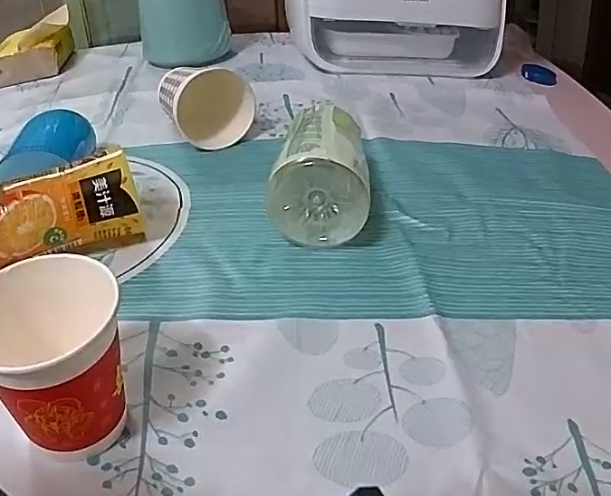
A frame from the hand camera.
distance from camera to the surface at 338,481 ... 9.0 inches.
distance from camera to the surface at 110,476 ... 8.7 inches.
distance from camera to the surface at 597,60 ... 109.5 inches.
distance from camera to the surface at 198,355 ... 11.1 inches.
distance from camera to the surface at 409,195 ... 16.5 inches.
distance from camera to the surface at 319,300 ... 12.6 inches.
